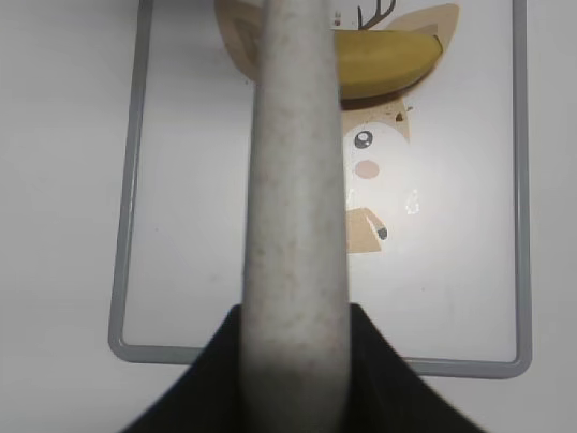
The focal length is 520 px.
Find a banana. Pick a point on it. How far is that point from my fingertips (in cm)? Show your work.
Where the fingertips would meet: at (297, 347), depth ≈ 12.1 cm
Banana: at (380, 61), depth ≈ 27.4 cm
Forward = object depth − fingertip depth = 27.4 − 12.1 = 15.3 cm
Right of the fingertips ≈ 4.1 cm
Down from the fingertips ≈ -11.7 cm
Total distance = √(forward² + right² + down²) = √(15.3² + 4.1² + (-11.7)²) = 19.7 cm
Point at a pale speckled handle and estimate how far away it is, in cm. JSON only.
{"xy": [296, 326], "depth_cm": 8.2}
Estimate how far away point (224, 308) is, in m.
0.29
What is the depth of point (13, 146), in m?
0.31
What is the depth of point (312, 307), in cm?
8.2
